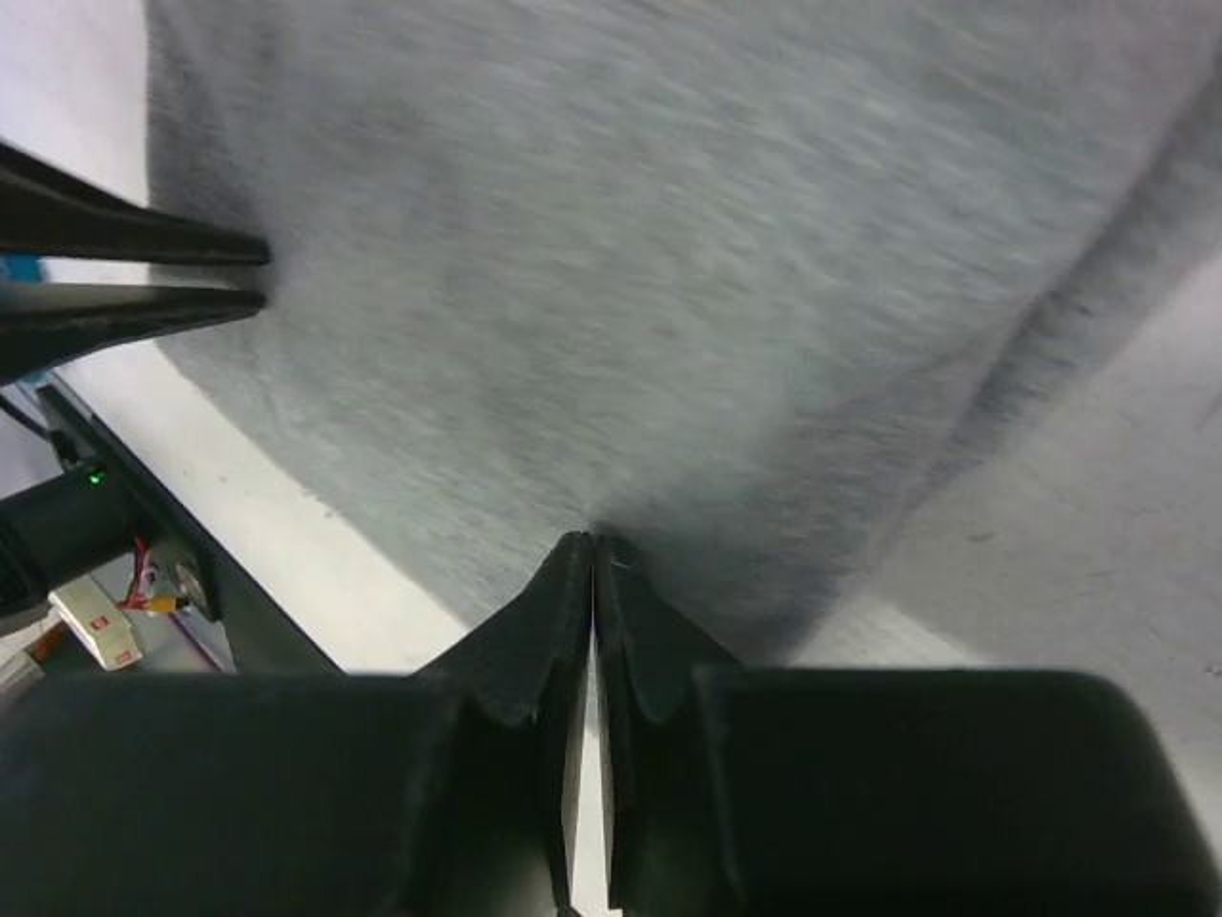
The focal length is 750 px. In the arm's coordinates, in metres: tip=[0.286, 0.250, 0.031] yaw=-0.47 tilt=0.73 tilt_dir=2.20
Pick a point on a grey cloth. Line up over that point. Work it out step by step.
Grey cloth: pixel (694, 277)
Spot straight below the gripper: (636, 515)
Gap right in the picture ≈ 0.007 m
Gap up in the picture ≈ 0.053 m
Picture right, in the arm's axes = (cos(yaw), sin(yaw)) = (cos(-0.47), sin(-0.47)) = (0.892, -0.453)
Picture up, in the arm's axes = (-sin(yaw), cos(yaw)) = (0.453, 0.892)
Move = gap right × picture right + gap up × picture up = 0.007 × (0.892, -0.453) + 0.053 × (0.453, 0.892) = (0.030, 0.044) m
Goal = tip + move = (0.286, 0.250) + (0.030, 0.044) = (0.316, 0.294) m
Distance to move = √(0.030² + 0.044²) = 0.053 m
Lined up already (within 0.02 m)? 0.053 ≥ 0.02, so no
